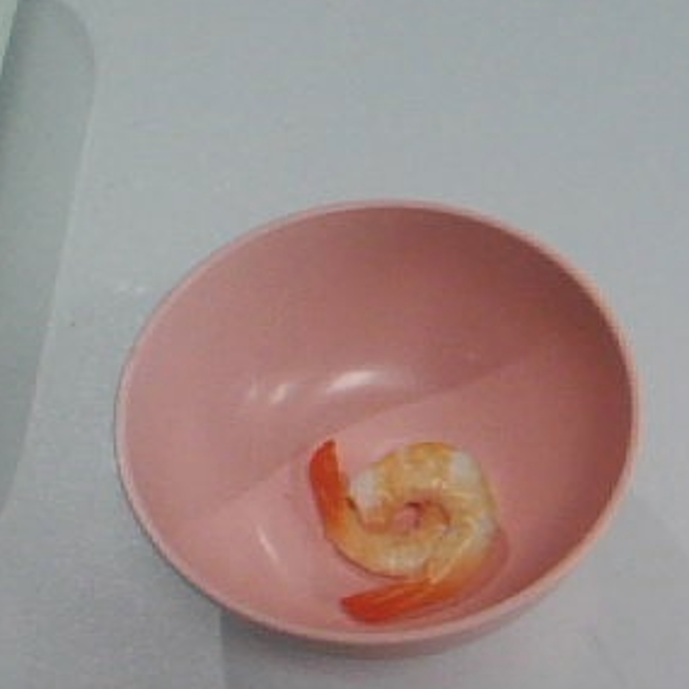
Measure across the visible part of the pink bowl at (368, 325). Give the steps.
Real size ≈ 13.2 cm
Opposite edges: (117, 427), (637, 427)
Size in pixels = 637 - 117 = 520 px
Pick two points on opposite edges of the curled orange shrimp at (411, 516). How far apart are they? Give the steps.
Real size ≈ 4.8 cm
Opposite edges: (327, 538), (491, 496)
Size in pixels = √((491 - 327)² + (538 - 496)²) = 169 px
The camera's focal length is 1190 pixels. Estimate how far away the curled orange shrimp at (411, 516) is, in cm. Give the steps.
Distance from the camera = focal length × real size / size in pixels = 1190 × 4.8 / 169 = 33.8 cm
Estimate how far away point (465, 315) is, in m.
0.354
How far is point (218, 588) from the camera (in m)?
0.280
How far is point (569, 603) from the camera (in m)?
0.342
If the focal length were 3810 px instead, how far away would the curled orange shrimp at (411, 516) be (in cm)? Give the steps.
Distance from the camera = focal length × real size / size in pixels = 3810 × 4.8 / 169 = 108.2 cm
